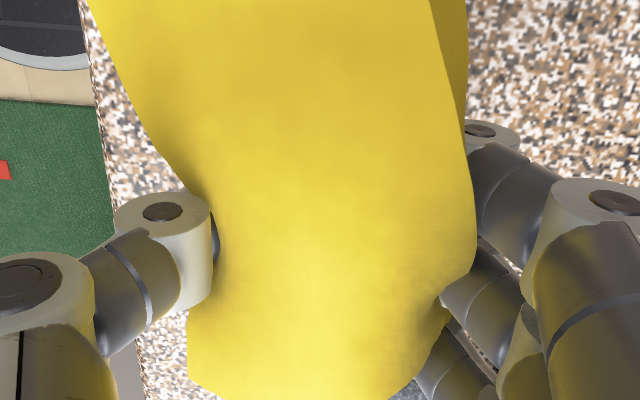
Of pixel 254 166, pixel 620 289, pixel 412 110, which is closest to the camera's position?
pixel 620 289

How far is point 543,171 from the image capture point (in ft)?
0.326

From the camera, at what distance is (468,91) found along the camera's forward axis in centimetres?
21.2

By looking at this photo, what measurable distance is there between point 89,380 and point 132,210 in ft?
0.185

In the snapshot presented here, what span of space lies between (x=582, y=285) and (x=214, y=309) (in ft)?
0.329

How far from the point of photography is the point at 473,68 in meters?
0.207

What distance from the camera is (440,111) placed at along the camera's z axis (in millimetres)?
87

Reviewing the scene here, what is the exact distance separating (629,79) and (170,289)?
209mm

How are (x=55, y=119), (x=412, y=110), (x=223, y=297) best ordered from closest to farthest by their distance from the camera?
(x=412, y=110) < (x=223, y=297) < (x=55, y=119)

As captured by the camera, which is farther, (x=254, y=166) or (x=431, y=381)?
(x=431, y=381)

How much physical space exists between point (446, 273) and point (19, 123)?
1.413 meters

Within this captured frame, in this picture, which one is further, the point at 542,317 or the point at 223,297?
the point at 223,297

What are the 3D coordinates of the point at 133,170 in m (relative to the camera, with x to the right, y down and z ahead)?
(-0.096, -0.015, 0.240)

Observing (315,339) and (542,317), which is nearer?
(542,317)

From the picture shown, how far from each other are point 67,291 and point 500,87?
0.619 ft

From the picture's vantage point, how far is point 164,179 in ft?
0.791

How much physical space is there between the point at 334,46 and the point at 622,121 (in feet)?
0.610

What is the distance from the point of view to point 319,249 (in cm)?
10.8

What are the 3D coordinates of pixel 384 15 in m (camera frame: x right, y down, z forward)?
(0.011, -0.033, 0.082)

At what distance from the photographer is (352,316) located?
0.114m

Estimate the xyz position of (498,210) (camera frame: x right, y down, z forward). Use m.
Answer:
(0.039, 0.002, 0.101)

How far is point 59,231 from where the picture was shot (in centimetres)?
139.6

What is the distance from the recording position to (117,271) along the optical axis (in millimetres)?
109
